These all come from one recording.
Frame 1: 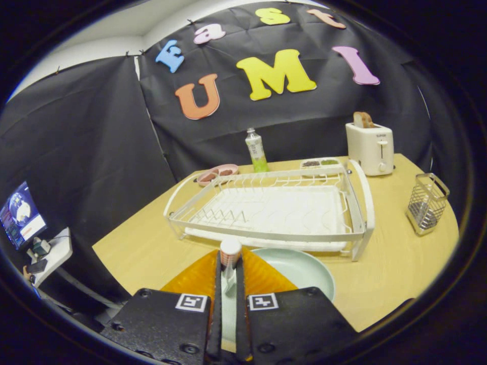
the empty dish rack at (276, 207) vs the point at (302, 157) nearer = empty dish rack at (276, 207)
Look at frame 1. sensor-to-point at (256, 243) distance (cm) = 27.4
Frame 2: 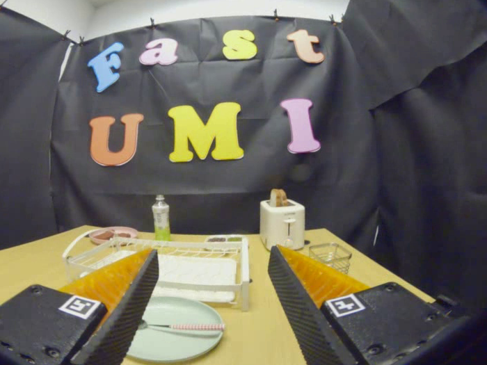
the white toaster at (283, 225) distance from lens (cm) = 68.0
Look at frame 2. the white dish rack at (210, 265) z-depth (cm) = 56.6
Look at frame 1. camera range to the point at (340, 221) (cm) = 29.8
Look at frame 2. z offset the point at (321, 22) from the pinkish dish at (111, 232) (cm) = 21.2
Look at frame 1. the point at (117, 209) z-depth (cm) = 75.2
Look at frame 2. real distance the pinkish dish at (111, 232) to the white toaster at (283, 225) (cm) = 66.7
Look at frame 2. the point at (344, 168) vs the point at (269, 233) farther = point at (344, 168)
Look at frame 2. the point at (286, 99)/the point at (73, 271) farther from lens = point at (286, 99)
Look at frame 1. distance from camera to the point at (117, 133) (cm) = 73.1
